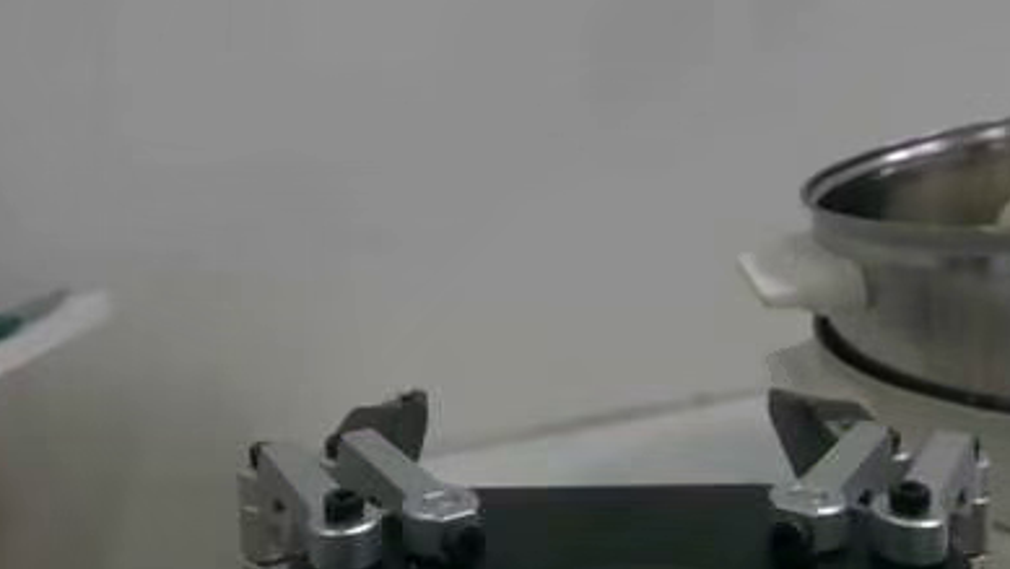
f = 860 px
### Is the handle @ (x=798, y=276) more than 3 cm in width?
yes

### Let me know the depth of the handle @ (x=798, y=276). (Unit: centimetres)
39.0 cm

